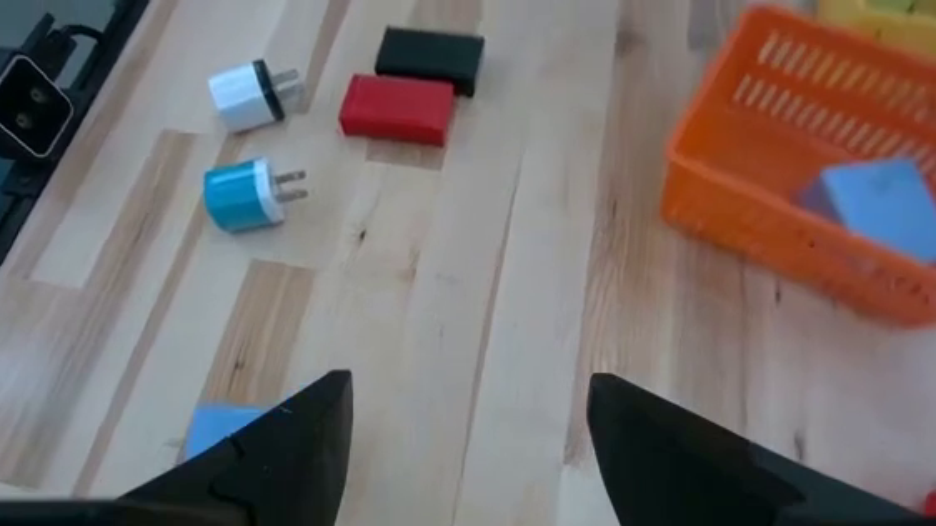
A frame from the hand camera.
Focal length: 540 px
In this image, how far are the gripper's fingertips from the red rectangle at (395,109)? Report lengths in inches. Use a full sentence. -> The distance separating the red rectangle at (395,109) from the fingertips is 9.4 in.
If I want the fingers aimed exactly at the orange basket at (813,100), how do I shift them without going forward? Report lengths in inches. Use a full sentence. -> Aligning the claw with the orange basket in the tool frame takes 7.8 in right and 2.2 in up.
After going 4 in forward, am I still short of the orange basket? (yes/no) -> Yes.
In 3D, how far are the fingertips from the light-blue block at (873,197)? Report lengths in inches. Use a full sentence. -> The gap between the jaw tips and the light-blue block at (873,197) is about 10.2 in.
